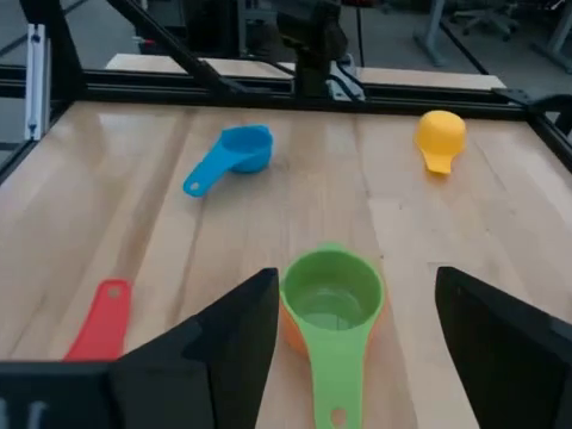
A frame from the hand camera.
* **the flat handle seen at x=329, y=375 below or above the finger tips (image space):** below
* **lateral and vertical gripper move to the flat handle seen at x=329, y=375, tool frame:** 0.4 cm to the left, 12.6 cm down
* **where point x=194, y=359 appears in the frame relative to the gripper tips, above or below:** below
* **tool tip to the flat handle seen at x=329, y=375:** 16.0 cm
